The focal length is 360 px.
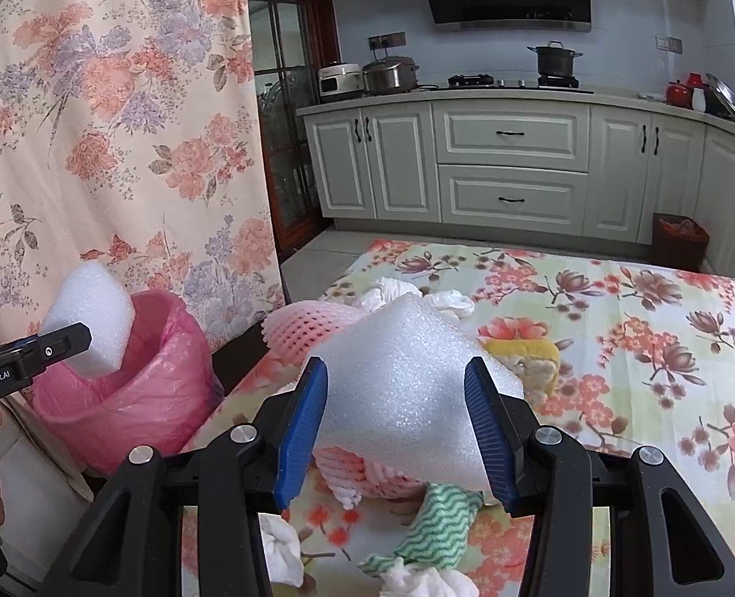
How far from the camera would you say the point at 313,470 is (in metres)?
0.265

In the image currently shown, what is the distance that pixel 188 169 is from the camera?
1.807 ft

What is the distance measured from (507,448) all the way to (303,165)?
7.598 ft

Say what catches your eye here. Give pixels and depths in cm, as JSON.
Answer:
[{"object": "floral tablecloth", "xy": [681, 360], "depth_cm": 25.4}]

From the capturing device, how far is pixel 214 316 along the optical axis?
2.146ft

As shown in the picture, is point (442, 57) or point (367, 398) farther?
point (442, 57)

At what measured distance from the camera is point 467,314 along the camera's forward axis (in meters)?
0.383

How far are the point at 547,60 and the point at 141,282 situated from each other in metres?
1.814

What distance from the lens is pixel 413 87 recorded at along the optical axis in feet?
5.525

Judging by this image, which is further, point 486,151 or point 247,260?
point 486,151

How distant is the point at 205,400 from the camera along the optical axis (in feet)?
1.176

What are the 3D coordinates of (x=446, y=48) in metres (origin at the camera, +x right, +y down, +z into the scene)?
(0.436, -1.459, 1.674)

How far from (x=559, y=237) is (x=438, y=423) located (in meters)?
1.719

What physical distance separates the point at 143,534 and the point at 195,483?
2.1 cm

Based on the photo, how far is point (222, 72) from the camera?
0.551 meters

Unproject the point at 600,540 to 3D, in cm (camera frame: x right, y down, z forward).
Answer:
(15.1, 16.8, 16.0)

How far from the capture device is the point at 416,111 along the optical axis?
4.968 ft

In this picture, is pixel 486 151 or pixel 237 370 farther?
pixel 486 151
